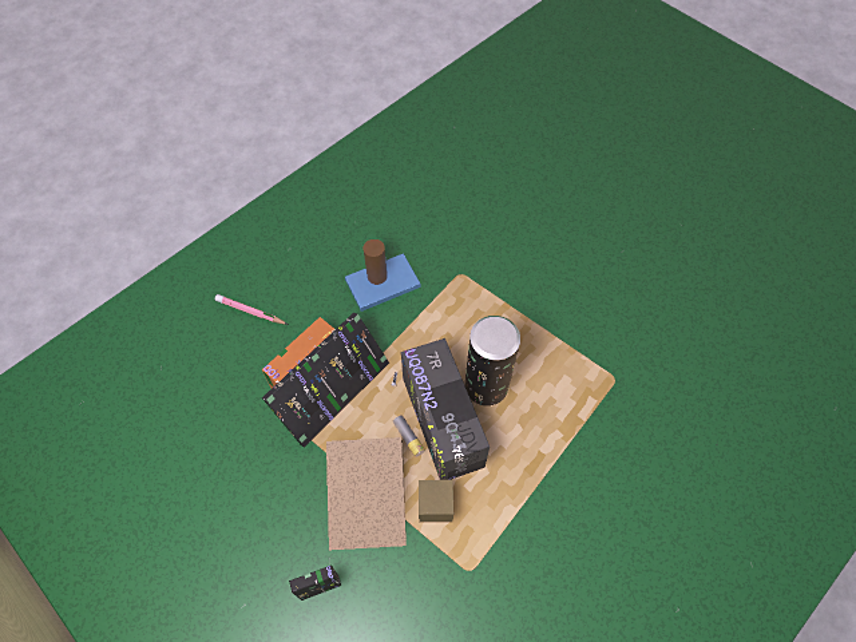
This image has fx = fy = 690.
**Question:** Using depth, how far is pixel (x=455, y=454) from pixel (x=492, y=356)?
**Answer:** 11 cm

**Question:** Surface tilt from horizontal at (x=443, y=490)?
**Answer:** 0 degrees

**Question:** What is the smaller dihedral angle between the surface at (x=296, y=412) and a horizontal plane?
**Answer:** 56 degrees

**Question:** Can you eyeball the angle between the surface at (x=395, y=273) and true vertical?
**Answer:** 90 degrees

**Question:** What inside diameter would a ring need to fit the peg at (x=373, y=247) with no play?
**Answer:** 3 cm

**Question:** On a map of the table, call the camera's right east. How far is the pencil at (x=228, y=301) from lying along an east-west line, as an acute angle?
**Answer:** 22 degrees

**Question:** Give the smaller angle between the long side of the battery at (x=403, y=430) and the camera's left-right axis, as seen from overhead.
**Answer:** 58 degrees

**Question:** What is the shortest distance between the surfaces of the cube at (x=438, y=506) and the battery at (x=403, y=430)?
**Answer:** 4 cm

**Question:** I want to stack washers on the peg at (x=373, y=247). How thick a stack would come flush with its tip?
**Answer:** 6 cm

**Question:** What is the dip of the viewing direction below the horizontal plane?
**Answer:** 61 degrees

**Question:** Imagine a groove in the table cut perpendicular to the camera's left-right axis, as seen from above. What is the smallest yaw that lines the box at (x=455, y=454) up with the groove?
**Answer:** 19 degrees

